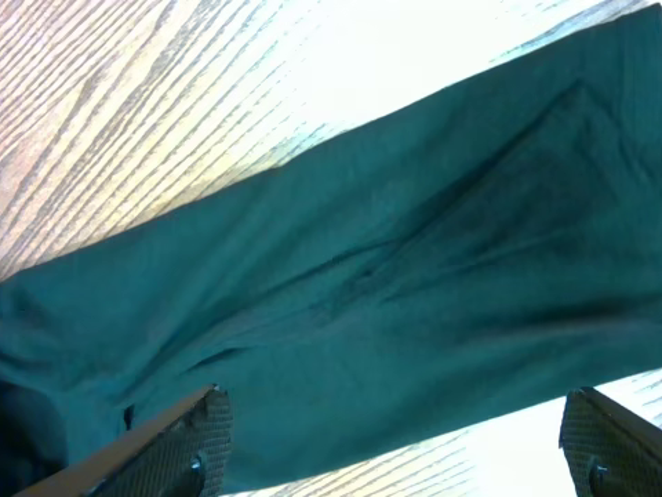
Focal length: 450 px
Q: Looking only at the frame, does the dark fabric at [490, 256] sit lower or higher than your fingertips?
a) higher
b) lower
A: a) higher
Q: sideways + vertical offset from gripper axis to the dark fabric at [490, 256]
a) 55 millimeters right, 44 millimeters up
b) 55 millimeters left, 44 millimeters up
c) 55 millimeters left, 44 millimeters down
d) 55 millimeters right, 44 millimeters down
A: d) 55 millimeters right, 44 millimeters down
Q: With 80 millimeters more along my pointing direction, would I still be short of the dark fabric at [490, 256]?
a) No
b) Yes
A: b) Yes
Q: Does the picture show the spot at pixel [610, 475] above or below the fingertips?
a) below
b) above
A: a) below
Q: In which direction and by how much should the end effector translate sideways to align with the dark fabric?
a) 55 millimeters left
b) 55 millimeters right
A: b) 55 millimeters right
